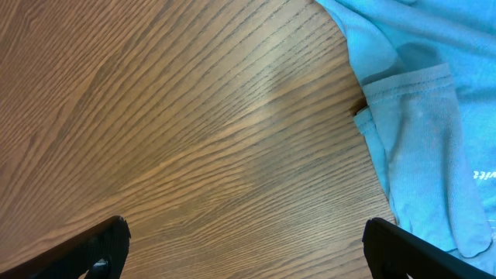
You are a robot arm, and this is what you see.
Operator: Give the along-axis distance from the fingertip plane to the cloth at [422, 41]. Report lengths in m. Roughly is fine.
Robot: 0.12 metres
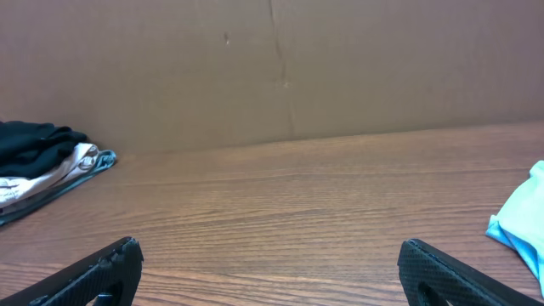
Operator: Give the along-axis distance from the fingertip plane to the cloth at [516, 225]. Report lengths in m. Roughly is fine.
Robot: 0.16 metres
